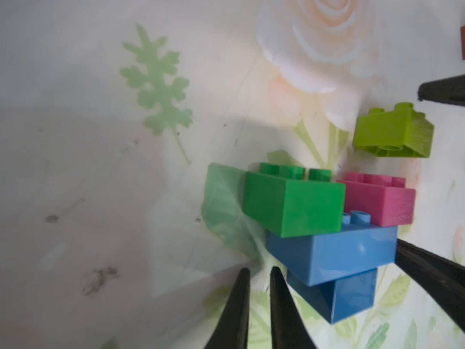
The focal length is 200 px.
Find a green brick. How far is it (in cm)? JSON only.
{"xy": [295, 206], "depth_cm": 7.3}
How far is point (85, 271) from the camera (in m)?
0.068
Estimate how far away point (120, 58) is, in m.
0.069
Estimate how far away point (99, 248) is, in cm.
6.9
